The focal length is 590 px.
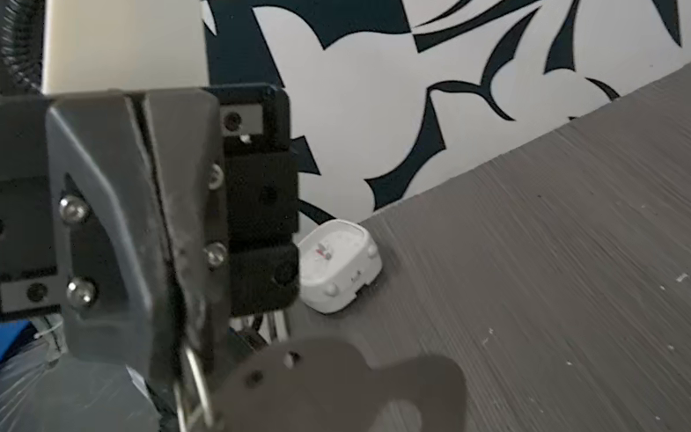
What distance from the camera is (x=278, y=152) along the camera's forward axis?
191 millimetres

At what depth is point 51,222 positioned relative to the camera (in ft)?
0.534

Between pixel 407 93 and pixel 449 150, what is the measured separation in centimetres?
10.1

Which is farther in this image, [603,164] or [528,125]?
[528,125]

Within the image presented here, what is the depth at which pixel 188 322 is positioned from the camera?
0.353 feet

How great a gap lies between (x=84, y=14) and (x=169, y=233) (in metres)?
0.074

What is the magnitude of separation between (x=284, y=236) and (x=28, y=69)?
10.9 cm

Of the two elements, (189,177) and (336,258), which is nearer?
(189,177)

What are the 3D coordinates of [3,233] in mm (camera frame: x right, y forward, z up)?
(-95, 159, -4)

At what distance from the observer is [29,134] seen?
0.150m

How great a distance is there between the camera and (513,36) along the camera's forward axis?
733 millimetres

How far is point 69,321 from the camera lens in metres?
0.155

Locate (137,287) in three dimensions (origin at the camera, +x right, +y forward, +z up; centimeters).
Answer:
(-3.9, 10.9, -1.2)

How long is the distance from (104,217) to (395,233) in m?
0.573

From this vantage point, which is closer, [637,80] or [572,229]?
[572,229]

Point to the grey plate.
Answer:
[339,400]

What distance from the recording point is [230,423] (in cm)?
11.1

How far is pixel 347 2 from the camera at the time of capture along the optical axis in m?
0.658

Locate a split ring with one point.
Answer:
[195, 377]
